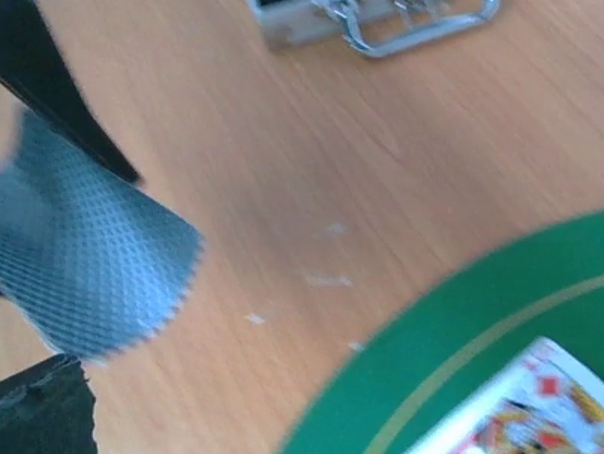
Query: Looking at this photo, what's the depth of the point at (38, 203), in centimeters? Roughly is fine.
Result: roughly 21 centimeters
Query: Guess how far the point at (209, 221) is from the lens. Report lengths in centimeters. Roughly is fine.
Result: roughly 34 centimeters
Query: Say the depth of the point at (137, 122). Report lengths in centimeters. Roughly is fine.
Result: roughly 39 centimeters
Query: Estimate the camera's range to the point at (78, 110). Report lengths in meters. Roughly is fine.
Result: roughly 0.19 meters
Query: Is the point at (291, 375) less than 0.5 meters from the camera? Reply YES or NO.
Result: YES
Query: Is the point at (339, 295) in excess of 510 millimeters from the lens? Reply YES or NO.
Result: NO
